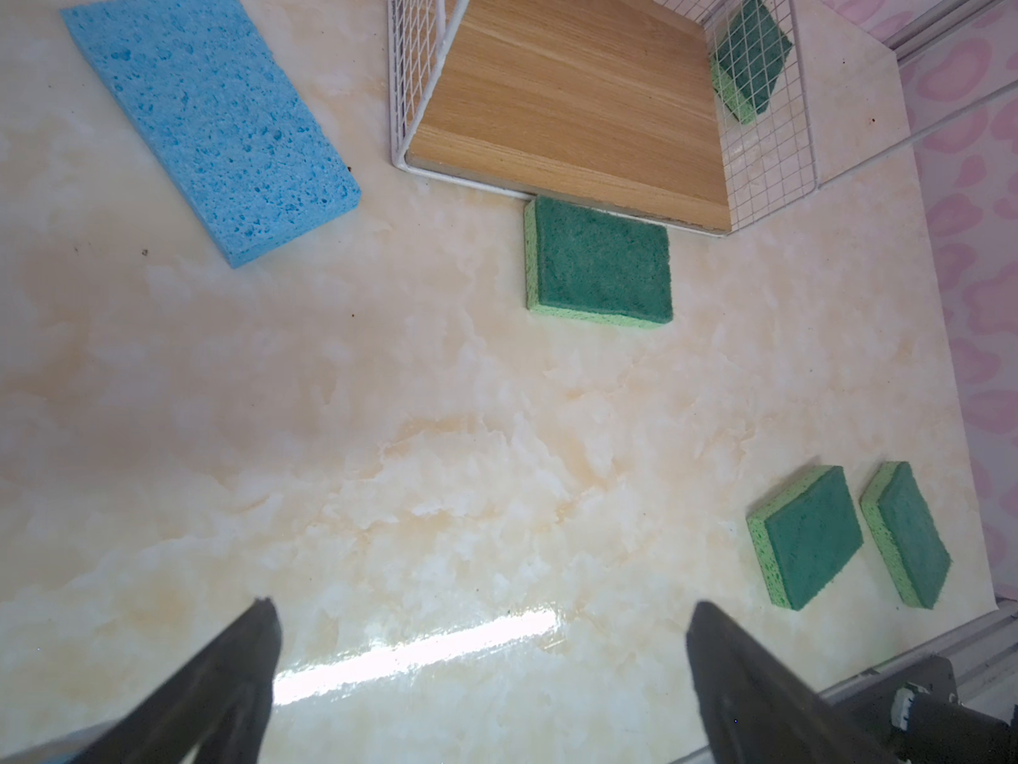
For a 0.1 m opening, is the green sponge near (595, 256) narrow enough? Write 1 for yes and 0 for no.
1
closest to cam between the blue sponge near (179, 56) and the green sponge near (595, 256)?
blue sponge
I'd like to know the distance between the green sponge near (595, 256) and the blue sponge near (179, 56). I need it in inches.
9.7
